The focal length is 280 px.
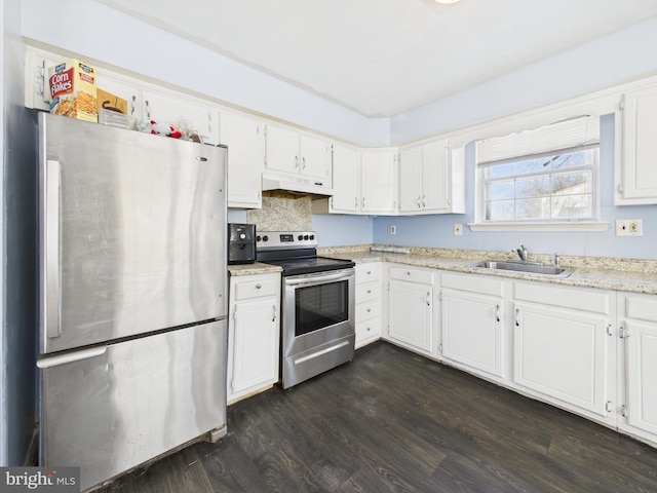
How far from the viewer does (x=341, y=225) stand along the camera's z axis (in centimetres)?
349

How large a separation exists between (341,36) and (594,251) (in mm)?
2512

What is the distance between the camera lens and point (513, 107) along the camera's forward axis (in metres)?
2.49

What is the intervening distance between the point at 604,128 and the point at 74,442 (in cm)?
377

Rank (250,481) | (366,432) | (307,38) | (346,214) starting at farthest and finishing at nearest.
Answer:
(346,214) → (307,38) → (366,432) → (250,481)

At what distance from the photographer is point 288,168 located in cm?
262

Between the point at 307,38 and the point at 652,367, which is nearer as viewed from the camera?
the point at 652,367

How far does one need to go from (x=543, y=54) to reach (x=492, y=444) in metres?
2.85

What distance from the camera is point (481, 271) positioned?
7.27 feet

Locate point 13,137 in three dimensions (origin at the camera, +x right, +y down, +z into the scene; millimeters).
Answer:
(-1422, -494, 1269)

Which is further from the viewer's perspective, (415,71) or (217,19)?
(415,71)

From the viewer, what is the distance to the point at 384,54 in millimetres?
2254

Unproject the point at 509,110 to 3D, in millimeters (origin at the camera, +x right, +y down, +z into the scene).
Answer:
(1622, -1217, 2512)

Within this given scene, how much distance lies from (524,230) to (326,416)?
2281 mm

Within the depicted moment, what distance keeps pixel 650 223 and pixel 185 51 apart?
3.56 m

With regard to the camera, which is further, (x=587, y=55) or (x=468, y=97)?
(x=468, y=97)

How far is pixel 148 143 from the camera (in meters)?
1.37

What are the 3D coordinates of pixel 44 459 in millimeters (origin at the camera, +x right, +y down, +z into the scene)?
(-1182, 887, 1169)

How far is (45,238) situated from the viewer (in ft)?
3.70

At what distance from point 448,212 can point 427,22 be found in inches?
63.7

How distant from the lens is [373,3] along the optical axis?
1.75 m

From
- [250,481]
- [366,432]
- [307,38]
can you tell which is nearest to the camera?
[250,481]

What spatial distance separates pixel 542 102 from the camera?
91.4 inches
